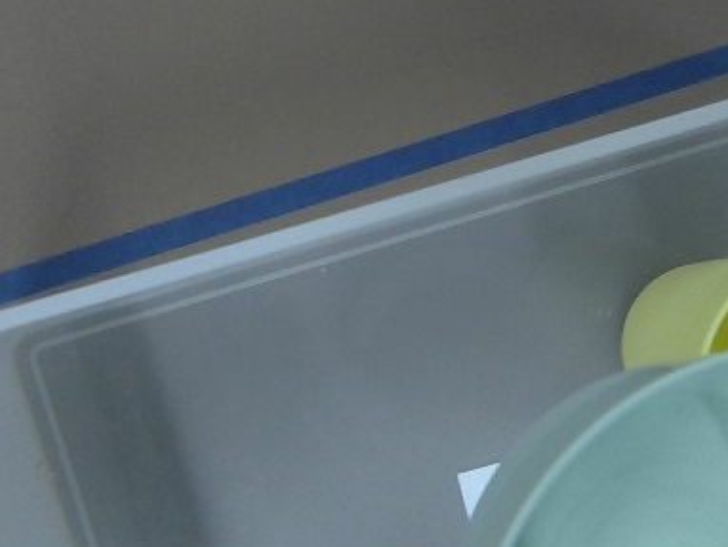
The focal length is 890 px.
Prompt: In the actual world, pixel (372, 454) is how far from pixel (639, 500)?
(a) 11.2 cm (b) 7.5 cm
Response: (a)

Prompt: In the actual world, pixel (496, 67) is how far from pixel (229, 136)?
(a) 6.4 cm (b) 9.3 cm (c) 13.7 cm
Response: (b)

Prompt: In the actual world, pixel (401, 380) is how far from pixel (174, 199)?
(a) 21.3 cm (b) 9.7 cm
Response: (b)

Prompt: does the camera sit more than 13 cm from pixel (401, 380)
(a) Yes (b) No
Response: (a)

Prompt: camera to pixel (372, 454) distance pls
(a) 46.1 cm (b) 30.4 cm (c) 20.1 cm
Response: (b)

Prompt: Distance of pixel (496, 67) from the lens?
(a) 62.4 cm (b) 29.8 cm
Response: (b)

